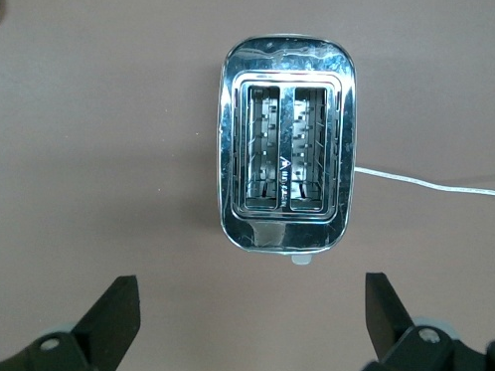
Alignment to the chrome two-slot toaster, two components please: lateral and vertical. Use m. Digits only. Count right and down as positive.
(0.026, -0.010)

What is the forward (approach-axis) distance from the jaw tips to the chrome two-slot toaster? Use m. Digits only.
0.271

